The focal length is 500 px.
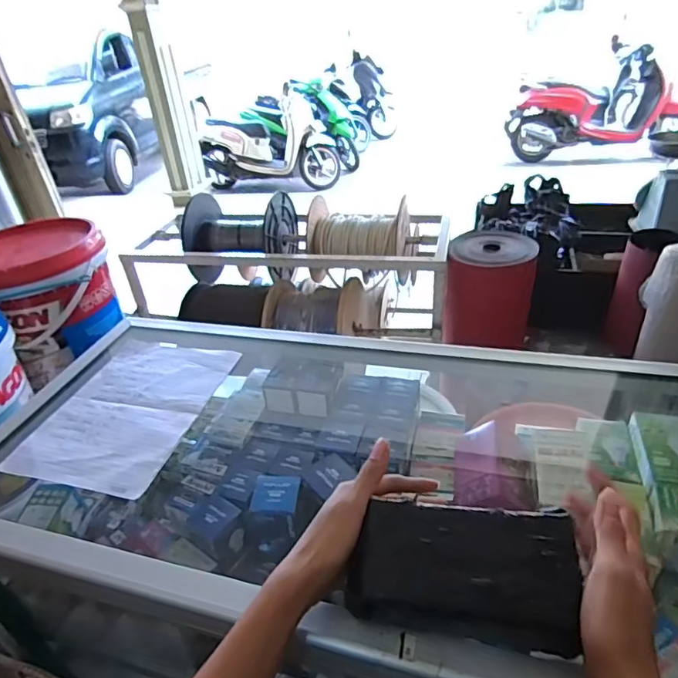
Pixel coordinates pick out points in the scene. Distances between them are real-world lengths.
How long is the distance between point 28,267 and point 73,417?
633 millimetres

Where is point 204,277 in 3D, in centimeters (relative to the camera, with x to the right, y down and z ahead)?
(-45.9, -20.8, 169.4)

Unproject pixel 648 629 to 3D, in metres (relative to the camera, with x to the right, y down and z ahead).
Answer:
(0.174, 0.165, 0.286)

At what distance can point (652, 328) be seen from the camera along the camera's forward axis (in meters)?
1.281

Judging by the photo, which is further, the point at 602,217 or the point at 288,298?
the point at 602,217

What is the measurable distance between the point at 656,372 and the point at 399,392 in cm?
30.4

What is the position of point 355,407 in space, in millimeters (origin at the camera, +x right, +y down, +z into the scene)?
(20, 90, 652)

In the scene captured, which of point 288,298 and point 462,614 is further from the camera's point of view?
point 288,298

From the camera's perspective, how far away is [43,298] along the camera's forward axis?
1029 mm

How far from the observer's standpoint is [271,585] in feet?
1.058

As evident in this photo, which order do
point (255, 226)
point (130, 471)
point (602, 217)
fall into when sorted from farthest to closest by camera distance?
1. point (602, 217)
2. point (255, 226)
3. point (130, 471)

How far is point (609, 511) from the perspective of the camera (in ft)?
1.066

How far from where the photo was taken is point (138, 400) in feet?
1.979

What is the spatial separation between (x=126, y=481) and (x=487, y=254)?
118.5 centimetres

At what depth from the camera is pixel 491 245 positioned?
1450mm

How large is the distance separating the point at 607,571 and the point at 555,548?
3.4cm

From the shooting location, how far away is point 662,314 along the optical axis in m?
1.243

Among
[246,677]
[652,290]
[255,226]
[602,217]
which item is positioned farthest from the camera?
[602,217]

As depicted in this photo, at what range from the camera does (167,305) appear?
1.806 m

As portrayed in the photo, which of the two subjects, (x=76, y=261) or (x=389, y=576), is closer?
(x=389, y=576)

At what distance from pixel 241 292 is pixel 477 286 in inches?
29.09

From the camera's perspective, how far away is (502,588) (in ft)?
1.023

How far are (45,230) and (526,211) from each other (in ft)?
5.327
